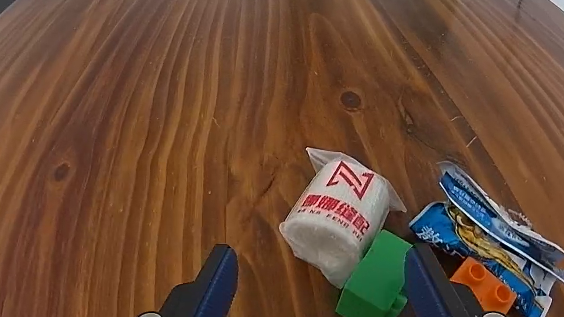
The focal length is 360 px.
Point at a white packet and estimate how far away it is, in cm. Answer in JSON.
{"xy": [338, 213], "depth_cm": 14.1}
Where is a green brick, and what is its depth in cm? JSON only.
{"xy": [370, 302], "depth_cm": 12.3}
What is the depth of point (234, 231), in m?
0.173
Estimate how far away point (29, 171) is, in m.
0.184
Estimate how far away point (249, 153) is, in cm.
20.9
